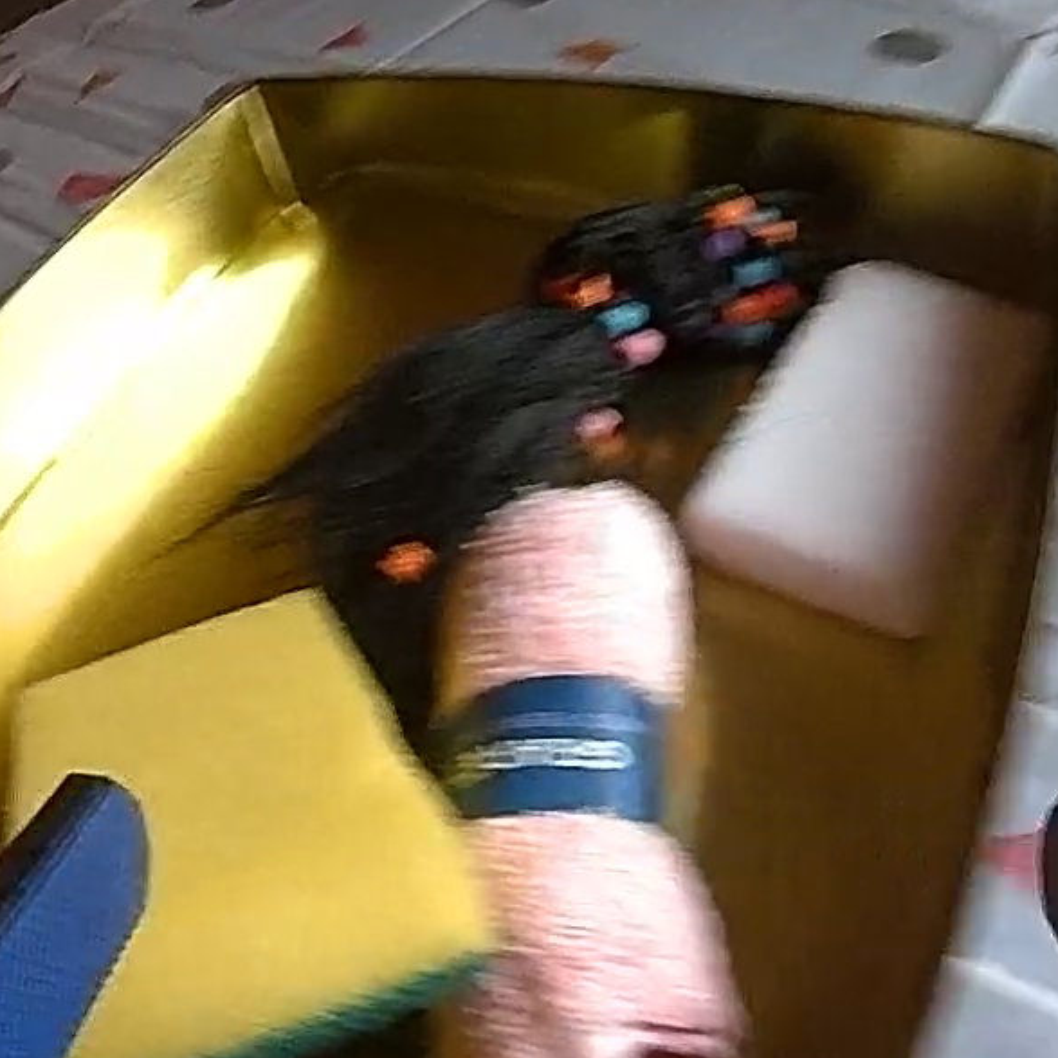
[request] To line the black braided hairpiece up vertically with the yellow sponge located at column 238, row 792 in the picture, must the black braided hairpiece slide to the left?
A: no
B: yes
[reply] B
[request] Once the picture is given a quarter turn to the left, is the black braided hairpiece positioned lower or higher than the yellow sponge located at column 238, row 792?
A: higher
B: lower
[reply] A
